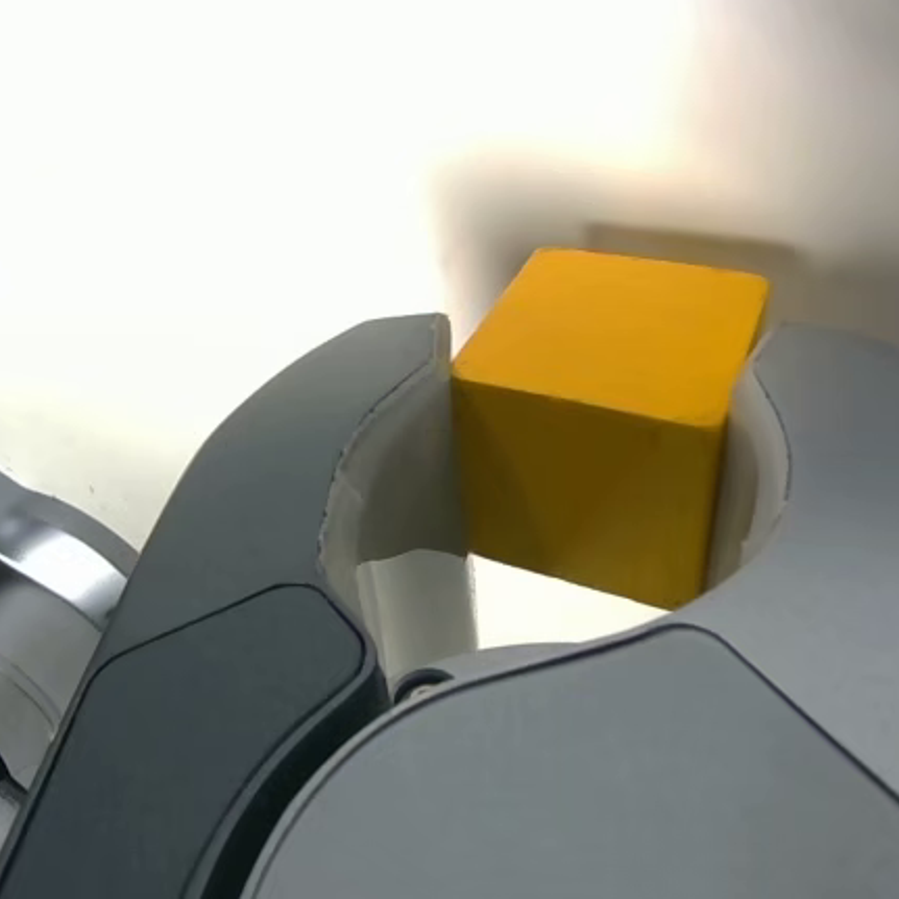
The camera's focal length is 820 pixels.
(1) how long the yellow cube in real life
[centimeters] Format: JSON
Solution: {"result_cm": 5.0}
(2) For a two-finger grasp, how wide is the yellow cube (centimeters)? Format: JSON
Solution: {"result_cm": 3.5}
(3) Along the viewing direction, how far away is the yellow cube (centimeters)? Format: JSON
Solution: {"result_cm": 10.2}
